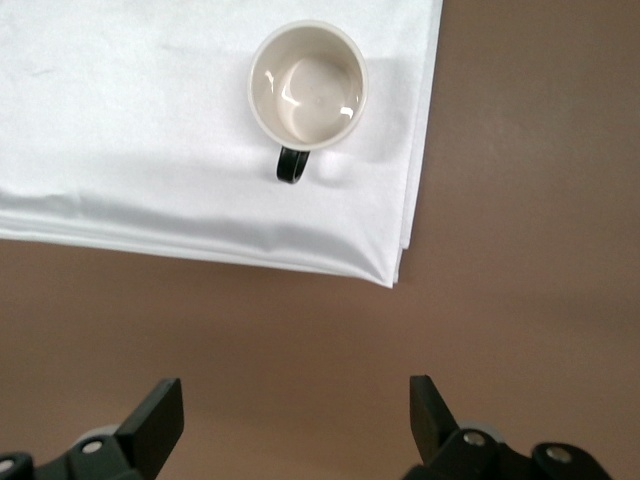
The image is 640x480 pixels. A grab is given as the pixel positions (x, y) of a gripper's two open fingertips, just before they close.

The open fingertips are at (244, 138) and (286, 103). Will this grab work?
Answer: Yes

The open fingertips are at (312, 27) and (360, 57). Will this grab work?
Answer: No

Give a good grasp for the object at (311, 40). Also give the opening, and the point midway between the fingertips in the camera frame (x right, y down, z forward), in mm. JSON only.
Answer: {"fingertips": [[247, 49], [282, 90]], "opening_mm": 46, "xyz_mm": [-50, -151, 338]}

